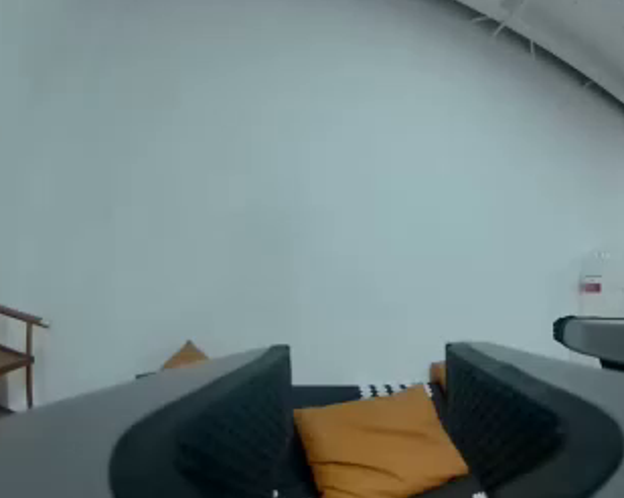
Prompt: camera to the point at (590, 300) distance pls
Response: Around 136 cm.

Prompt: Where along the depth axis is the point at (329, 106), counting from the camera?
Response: Around 123 cm.

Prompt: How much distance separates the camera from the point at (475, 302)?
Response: Around 131 cm.

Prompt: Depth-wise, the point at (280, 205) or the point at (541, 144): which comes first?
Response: The point at (280, 205).

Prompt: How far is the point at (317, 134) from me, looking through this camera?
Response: Around 121 cm.

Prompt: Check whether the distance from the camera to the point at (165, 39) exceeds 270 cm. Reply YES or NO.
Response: NO.

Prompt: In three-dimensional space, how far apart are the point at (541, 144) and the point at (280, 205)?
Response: Around 164 cm.

